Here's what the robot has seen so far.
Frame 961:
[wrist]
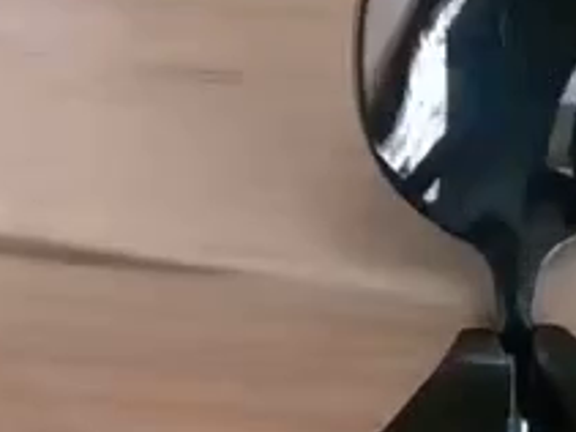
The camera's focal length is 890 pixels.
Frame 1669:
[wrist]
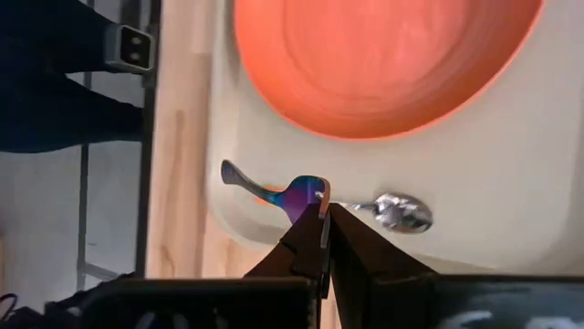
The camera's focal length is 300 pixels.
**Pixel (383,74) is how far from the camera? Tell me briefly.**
Depth: 258 millimeters.

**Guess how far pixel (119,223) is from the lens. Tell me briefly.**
1447 millimeters, roughly.

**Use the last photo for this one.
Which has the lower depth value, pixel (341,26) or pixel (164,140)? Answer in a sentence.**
That would be pixel (341,26).

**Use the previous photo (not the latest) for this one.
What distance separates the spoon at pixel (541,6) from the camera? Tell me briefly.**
Somewhere near 86 millimeters.

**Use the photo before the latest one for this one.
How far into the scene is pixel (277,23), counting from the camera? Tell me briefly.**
99 millimeters or so.

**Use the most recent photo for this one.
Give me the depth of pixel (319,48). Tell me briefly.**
Roughly 278 millimeters.

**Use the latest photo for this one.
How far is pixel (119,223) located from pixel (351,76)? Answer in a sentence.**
My estimate is 1546 millimeters.

